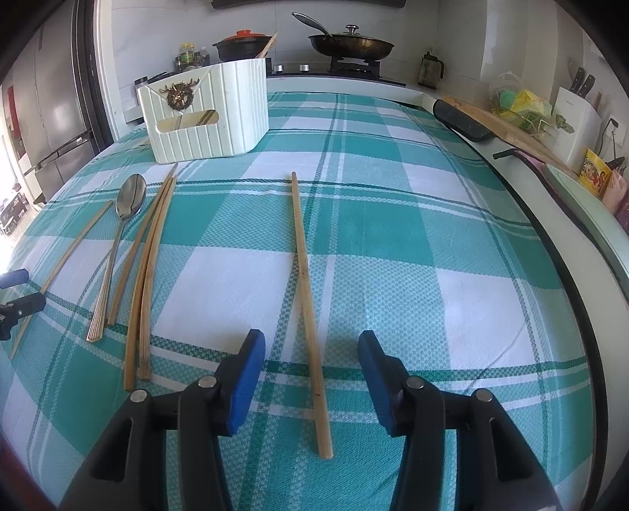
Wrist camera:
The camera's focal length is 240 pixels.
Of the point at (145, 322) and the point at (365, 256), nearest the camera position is the point at (145, 322).
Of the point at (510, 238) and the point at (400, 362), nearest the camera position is the point at (400, 362).
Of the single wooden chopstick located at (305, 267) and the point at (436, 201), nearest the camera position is the single wooden chopstick located at (305, 267).
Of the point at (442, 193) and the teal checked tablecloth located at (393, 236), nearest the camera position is the teal checked tablecloth located at (393, 236).
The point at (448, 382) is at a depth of 10.6 cm.
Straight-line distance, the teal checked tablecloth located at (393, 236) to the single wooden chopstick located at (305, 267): 7.5 cm.
